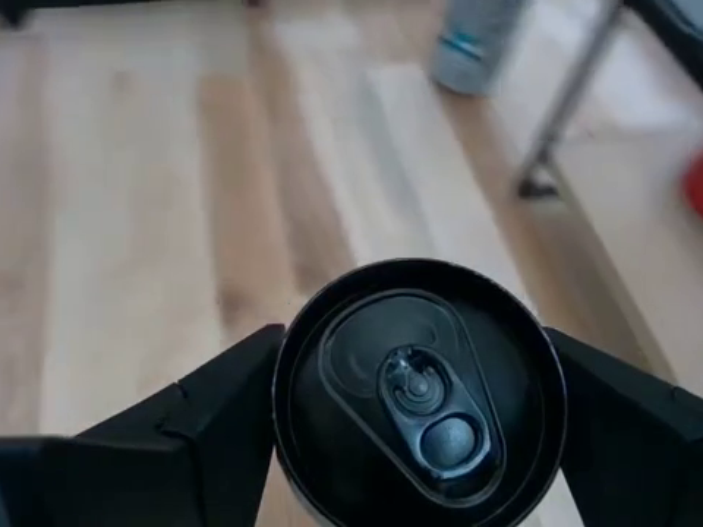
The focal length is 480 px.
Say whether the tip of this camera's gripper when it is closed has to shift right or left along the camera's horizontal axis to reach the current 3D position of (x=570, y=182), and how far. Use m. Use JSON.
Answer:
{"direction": "right", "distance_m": 0.107}

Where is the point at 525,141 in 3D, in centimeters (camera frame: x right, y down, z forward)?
(12.4, -8.7, 33.5)

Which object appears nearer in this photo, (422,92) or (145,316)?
(145,316)

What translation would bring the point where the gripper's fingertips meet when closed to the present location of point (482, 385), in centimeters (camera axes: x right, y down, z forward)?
(1.1, 0.4, -2.1)

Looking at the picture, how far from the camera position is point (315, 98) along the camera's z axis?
340 millimetres

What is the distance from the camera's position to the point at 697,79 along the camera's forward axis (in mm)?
380

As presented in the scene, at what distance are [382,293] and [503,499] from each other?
43 millimetres

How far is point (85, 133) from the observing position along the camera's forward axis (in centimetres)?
30.8

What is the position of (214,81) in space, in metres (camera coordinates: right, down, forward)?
(-0.098, -0.130, 0.340)

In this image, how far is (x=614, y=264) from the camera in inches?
9.15

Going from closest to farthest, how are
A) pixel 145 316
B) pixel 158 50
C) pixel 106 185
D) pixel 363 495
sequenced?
pixel 363 495 < pixel 145 316 < pixel 106 185 < pixel 158 50

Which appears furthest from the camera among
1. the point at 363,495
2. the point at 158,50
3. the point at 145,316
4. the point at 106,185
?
the point at 158,50

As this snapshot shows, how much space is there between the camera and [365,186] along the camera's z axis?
0.998ft

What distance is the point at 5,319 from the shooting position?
24.4 cm

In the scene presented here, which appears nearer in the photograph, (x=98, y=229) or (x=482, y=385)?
(x=482, y=385)

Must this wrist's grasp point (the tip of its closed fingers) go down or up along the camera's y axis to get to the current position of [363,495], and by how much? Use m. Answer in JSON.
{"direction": "down", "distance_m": 0.022}

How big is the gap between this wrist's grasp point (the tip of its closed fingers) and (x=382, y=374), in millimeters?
23

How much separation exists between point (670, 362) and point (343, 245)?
17.5 cm

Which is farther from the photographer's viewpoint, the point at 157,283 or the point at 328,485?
the point at 157,283

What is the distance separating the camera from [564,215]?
1.001ft

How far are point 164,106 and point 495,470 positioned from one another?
320 millimetres

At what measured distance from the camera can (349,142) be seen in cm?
32.2

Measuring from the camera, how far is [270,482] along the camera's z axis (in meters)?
0.215

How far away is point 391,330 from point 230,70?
0.312m

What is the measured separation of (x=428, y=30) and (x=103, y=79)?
252 mm

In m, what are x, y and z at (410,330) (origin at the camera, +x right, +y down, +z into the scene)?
(0.012, 0.013, 0.092)

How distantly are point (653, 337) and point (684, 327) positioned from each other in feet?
0.056
